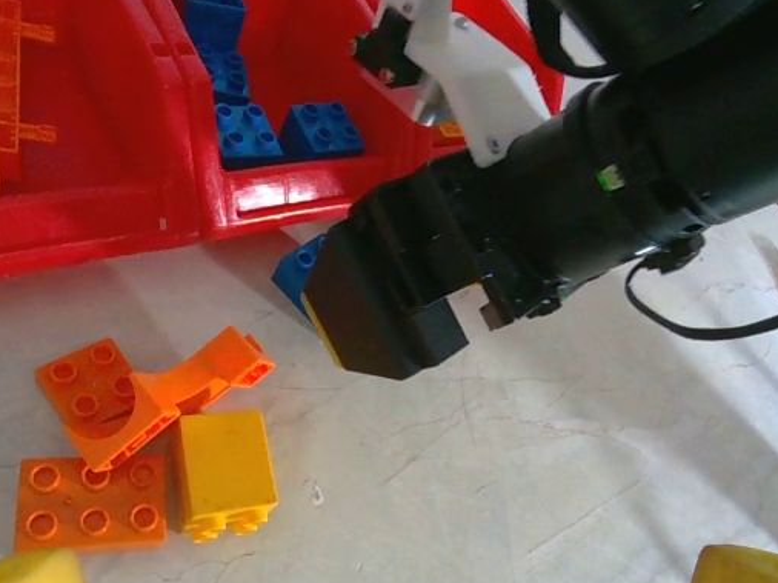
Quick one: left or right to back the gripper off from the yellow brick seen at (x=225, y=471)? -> Right.
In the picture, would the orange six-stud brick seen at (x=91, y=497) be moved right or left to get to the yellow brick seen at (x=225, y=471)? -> Right.
